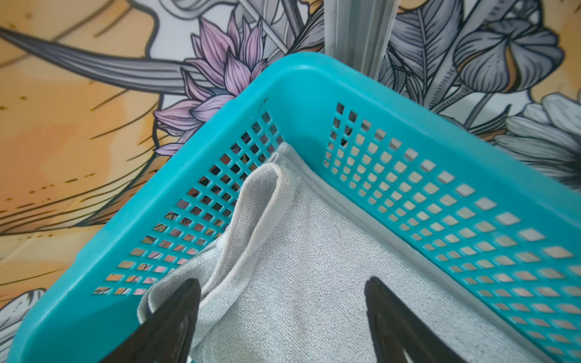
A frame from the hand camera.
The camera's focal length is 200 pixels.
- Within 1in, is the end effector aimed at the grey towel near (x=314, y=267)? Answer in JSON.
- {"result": false}
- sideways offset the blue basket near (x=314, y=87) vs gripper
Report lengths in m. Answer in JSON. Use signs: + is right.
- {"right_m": 0.024}
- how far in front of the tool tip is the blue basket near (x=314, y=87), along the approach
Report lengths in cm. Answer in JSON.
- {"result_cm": 9.5}
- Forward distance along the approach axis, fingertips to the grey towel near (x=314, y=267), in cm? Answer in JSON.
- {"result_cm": 6.6}
